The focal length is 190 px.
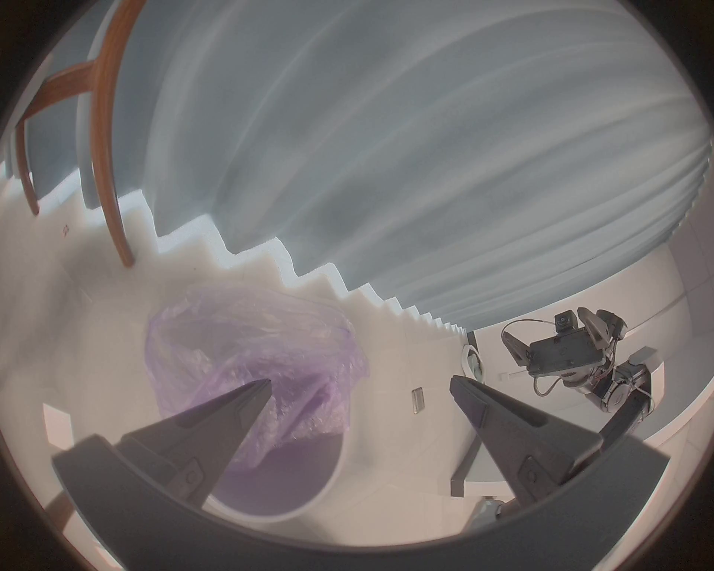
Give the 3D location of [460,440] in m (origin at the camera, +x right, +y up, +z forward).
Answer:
(0.719, -1.067, 1.005)

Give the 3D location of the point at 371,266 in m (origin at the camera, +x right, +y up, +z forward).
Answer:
(0.049, 0.064, 0.623)

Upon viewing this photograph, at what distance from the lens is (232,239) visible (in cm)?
38.4

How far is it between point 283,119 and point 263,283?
39.6cm

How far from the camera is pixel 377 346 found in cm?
75.7

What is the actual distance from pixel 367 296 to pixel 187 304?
64.5 cm

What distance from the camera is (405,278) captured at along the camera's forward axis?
72.7 centimetres

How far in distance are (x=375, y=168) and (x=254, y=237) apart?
300 mm

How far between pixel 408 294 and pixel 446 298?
232 millimetres

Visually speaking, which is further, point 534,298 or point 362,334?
point 534,298

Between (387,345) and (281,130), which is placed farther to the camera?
(387,345)

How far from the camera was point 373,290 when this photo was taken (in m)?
0.88

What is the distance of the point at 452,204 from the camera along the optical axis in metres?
0.43

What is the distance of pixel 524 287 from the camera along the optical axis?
2.790ft

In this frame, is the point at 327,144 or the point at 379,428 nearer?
the point at 327,144

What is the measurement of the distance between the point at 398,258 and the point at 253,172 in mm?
438

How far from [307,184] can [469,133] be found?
1.015 ft

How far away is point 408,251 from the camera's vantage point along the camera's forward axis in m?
0.55

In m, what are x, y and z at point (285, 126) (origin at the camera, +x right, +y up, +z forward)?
(-0.104, 0.235, 0.222)

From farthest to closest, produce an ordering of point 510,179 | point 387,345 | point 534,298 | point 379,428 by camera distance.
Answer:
point 534,298 > point 387,345 > point 379,428 > point 510,179

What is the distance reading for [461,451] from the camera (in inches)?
38.60

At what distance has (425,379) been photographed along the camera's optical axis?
941 mm

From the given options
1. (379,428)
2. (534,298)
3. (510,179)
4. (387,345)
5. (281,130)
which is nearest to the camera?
(281,130)
